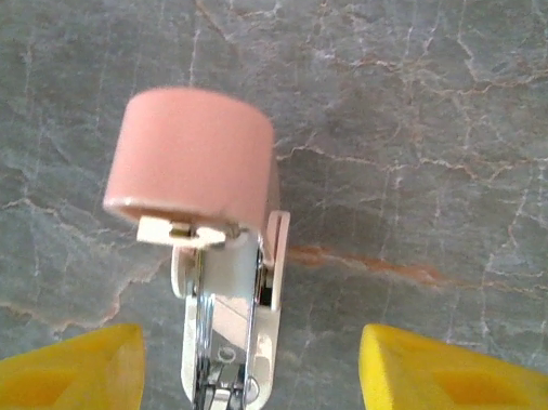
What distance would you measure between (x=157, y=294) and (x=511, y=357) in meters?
0.11

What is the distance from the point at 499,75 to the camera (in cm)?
11.2

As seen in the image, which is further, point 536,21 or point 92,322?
point 92,322

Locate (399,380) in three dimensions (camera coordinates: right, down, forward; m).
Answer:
(0.021, 0.029, 0.073)

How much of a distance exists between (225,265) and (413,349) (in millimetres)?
48

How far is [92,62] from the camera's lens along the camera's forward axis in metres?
0.12

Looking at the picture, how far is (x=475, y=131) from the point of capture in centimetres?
11.6

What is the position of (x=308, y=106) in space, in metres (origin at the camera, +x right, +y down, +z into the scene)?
(0.009, -0.027, 0.117)

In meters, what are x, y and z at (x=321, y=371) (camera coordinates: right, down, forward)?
(0.014, 0.051, 0.132)

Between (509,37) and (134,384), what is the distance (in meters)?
0.12

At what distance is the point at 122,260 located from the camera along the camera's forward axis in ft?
0.43

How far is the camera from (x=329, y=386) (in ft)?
0.43

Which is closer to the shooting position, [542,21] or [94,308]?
[542,21]

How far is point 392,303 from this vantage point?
126 millimetres

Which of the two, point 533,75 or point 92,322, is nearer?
point 533,75

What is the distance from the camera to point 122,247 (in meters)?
0.13

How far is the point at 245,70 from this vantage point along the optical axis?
11.7 cm

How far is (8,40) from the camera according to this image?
4.72 inches

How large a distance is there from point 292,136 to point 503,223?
6.3 centimetres

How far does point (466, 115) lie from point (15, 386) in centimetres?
11.8
